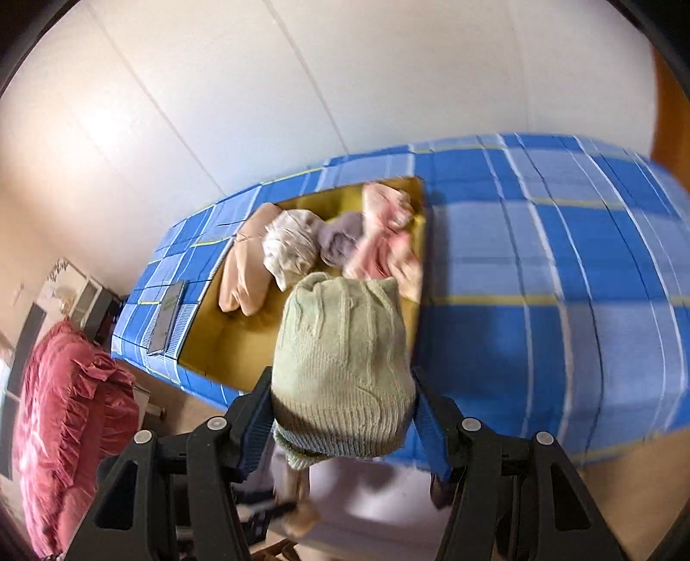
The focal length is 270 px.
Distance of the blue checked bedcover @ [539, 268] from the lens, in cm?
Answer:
About 21.5 centimeters
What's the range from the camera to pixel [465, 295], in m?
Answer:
About 0.242 meters
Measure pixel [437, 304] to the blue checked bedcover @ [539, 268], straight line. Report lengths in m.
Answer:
About 0.120 meters
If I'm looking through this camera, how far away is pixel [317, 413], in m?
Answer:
About 0.089 meters
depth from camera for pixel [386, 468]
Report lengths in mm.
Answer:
About 424 millimeters
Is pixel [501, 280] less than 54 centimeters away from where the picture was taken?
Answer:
Yes
